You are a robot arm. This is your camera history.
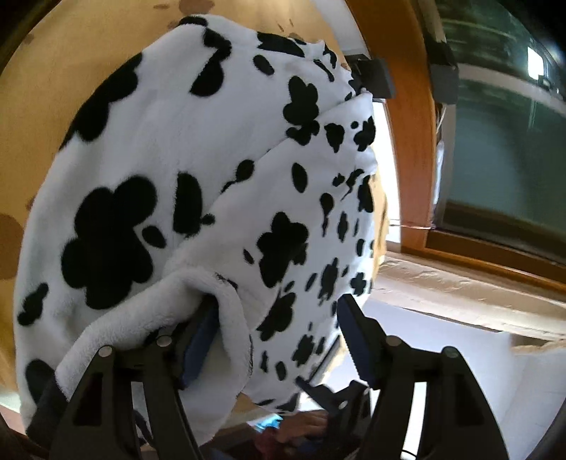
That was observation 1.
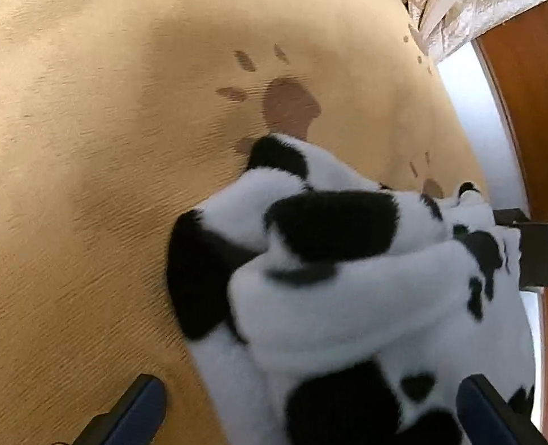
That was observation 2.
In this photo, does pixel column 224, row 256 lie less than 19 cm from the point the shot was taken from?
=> Yes.
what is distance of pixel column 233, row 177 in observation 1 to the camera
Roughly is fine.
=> It's roughly 17 cm from the lens.
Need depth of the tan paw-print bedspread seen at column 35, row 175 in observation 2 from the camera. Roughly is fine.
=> Roughly 9 cm.
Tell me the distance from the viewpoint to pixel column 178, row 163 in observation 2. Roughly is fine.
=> 13 cm, roughly.
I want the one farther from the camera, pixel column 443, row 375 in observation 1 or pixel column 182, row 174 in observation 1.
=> Probably pixel column 182, row 174 in observation 1.
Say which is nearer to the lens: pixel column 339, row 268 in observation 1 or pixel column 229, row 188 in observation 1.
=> It's pixel column 229, row 188 in observation 1.
